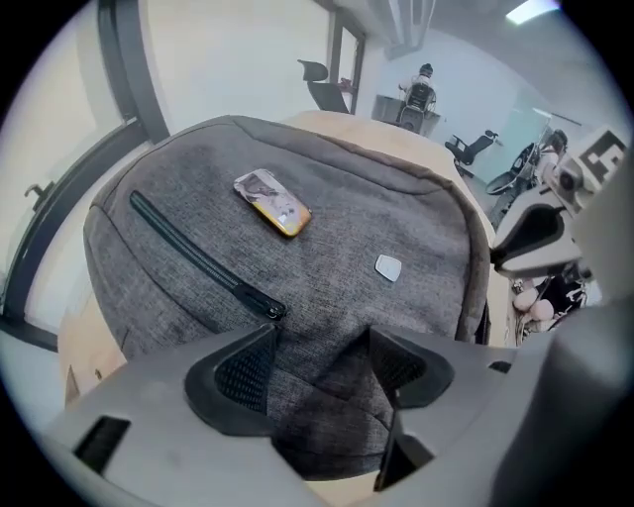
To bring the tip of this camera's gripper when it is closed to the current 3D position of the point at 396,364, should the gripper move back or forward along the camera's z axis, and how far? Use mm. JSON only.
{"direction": "back", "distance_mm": 53}

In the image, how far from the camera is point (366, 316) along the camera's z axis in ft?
0.327

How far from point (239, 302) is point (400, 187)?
19.7 cm

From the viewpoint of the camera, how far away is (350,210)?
141 millimetres

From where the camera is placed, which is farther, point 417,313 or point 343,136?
point 343,136

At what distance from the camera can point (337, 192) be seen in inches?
6.00

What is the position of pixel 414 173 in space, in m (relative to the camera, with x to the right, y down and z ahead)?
(0.122, -0.102, 0.158)

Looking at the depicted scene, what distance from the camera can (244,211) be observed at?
10.7 centimetres

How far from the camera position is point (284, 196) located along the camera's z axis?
0.121 metres

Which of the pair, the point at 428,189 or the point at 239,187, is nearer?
the point at 239,187

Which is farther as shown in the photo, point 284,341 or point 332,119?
point 332,119

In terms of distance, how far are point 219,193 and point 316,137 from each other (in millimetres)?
164

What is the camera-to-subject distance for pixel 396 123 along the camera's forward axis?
1580 mm

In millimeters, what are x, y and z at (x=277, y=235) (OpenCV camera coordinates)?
(-32, -14, 115)

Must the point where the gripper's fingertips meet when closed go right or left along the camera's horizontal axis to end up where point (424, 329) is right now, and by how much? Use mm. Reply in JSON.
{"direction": "right", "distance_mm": 74}

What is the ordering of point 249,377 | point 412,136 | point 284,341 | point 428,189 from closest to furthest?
point 249,377
point 284,341
point 428,189
point 412,136

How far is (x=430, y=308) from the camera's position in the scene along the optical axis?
10.0cm

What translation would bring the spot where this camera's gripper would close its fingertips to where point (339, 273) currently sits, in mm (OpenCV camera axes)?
(7, -38, 1)

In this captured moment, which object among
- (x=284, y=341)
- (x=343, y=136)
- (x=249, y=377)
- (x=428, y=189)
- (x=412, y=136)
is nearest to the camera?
(x=249, y=377)

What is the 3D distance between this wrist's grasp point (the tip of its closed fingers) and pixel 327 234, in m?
0.072

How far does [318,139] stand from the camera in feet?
0.600

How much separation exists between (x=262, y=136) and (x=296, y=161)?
0.244 feet

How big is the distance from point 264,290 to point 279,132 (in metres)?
0.222

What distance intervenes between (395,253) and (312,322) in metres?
0.089

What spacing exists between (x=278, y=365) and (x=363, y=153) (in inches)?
9.81

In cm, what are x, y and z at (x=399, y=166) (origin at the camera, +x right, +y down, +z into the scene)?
(10.5, -11.3, 16.4)

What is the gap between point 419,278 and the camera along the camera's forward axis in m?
0.113
